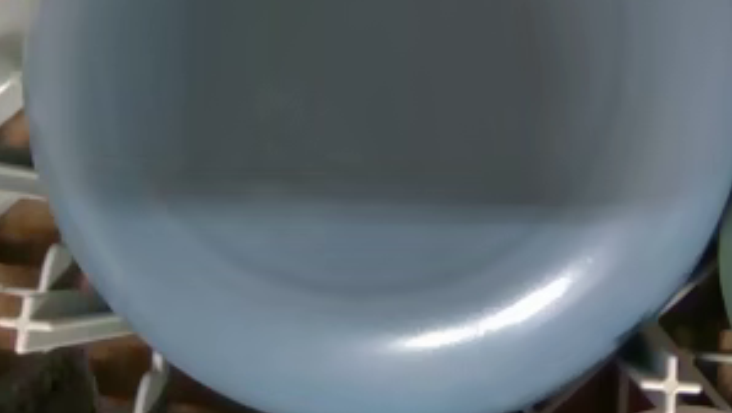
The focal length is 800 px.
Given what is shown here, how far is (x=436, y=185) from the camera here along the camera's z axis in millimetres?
177

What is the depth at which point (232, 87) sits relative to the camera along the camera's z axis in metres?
0.185

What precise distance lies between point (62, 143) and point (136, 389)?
11.9 centimetres

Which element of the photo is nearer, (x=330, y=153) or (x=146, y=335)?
(x=330, y=153)

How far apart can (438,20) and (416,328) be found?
0.226ft

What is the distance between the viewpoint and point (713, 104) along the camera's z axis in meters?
0.175

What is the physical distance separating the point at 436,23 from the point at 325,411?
0.311 feet

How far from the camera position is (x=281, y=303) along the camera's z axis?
18.5 centimetres

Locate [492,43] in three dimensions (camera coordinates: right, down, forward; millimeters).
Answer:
(28, -37, 175)

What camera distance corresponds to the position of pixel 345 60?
0.180m

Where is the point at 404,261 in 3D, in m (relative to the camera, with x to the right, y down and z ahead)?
(0.009, 0.012, 0.179)

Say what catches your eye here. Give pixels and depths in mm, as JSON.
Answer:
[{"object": "plate", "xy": [384, 52], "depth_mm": 179}]

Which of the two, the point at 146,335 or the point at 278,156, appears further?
the point at 146,335

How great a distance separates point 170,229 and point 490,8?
0.088 metres

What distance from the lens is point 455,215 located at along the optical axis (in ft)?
0.580

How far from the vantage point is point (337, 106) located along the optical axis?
180mm

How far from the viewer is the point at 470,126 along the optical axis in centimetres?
17.6

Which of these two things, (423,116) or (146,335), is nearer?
(423,116)
